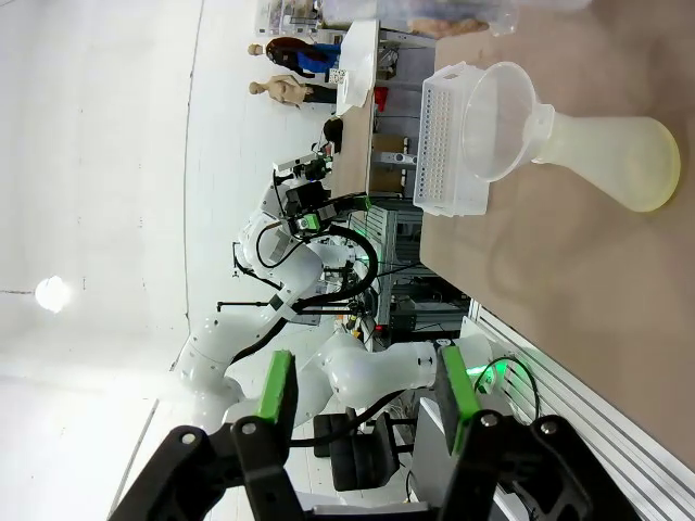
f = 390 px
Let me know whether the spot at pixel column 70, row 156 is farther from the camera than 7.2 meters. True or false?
False.

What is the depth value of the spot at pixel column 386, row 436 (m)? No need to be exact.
2.3

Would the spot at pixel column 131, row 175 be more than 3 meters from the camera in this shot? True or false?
True.

